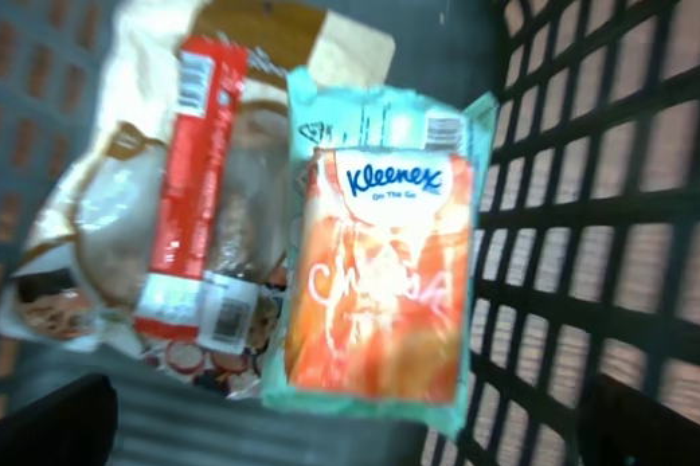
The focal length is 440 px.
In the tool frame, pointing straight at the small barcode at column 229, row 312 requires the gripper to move down.
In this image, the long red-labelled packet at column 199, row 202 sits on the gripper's left.
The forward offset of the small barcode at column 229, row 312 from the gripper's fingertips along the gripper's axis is 12.1 cm.
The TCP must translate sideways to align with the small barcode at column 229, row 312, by 5.8 cm to the left.
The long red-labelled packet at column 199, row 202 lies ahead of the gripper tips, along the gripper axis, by 14.3 cm.
